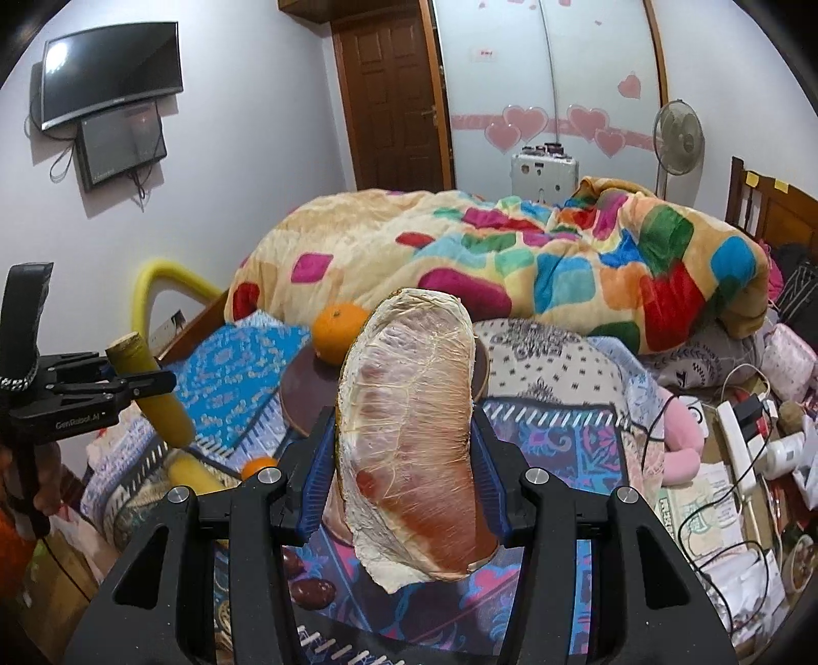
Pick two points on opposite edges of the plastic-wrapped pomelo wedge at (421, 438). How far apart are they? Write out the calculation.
Actual span ≈ 4.5 cm
Edges: (337, 447), (468, 433)
Span in pixels = √((468 - 337)² + (447 - 433)²) = 132 px
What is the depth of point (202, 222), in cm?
124.4
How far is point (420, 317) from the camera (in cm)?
11.9
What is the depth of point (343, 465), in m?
0.100
